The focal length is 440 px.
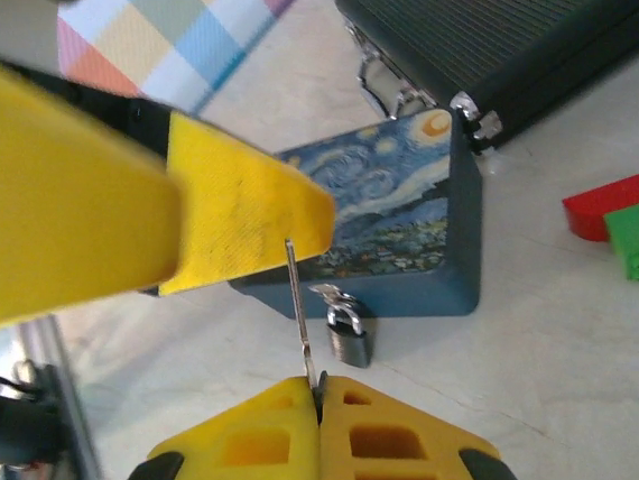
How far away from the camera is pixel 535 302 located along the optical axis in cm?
28.1

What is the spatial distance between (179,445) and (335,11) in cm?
66.3

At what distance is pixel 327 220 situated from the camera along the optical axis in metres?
0.117

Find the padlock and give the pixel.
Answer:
[348, 333]

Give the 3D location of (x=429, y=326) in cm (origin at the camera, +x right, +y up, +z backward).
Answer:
(7.8, -6.1, -31.1)

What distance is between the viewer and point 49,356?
1.874ft

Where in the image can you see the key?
(302, 310)

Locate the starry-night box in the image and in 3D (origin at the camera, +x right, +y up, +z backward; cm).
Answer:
(390,220), at (4.5, 1.2, -27.9)

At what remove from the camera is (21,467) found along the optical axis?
18.09 inches

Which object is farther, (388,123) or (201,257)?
(388,123)

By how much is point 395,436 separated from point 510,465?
0.716 ft

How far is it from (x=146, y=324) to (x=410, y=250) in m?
0.353

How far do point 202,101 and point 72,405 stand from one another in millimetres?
523

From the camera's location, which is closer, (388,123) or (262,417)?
(262,417)

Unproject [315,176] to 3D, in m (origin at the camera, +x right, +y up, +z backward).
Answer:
(-0.003, 0.049, -0.340)

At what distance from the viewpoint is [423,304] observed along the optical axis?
0.292 m

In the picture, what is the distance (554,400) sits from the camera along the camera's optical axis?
249mm

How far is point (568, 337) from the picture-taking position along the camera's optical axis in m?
0.261

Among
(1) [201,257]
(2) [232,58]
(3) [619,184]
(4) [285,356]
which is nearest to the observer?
(1) [201,257]

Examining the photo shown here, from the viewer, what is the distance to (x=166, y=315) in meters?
0.482
